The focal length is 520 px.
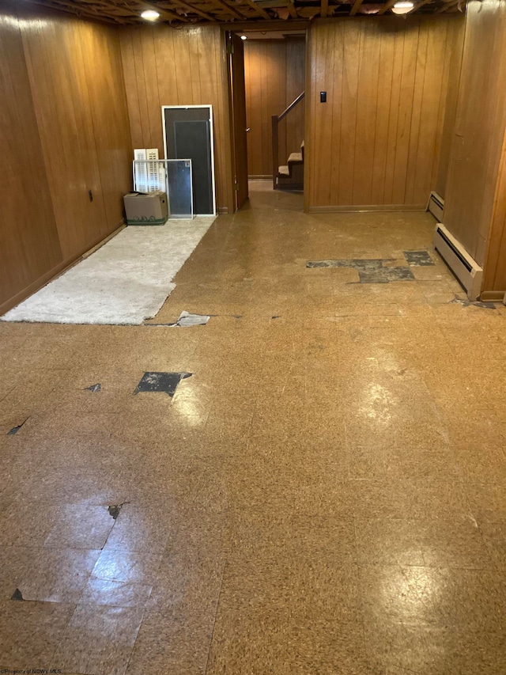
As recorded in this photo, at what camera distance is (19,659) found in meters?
1.48

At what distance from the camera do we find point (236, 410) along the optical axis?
2.61m

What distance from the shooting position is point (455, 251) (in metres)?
4.23

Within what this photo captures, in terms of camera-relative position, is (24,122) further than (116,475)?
Yes

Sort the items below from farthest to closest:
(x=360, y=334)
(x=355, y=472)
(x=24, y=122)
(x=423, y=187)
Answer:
(x=423, y=187) > (x=24, y=122) > (x=360, y=334) > (x=355, y=472)

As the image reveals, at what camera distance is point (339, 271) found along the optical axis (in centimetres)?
448

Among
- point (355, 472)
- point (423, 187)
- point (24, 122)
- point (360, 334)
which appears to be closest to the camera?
point (355, 472)

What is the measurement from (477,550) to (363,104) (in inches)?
212

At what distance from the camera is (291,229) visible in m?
5.79

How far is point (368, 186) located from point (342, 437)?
4646mm

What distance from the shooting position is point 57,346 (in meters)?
3.31

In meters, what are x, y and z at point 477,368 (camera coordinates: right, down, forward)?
(1.27, 0.17, 2.90)

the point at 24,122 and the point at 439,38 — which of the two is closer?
the point at 24,122

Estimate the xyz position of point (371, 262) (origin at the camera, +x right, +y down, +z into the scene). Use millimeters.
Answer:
(1074, -682, 4680)

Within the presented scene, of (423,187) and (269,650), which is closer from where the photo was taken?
(269,650)

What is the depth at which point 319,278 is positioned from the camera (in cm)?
432

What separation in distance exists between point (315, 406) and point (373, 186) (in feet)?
14.5

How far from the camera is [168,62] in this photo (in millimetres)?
5965

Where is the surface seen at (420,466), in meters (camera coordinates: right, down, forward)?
(0.71, 0.55, 2.19)

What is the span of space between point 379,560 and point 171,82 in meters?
5.89

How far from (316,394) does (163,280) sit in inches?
85.4

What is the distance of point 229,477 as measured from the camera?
2164mm

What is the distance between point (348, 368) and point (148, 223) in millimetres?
4003
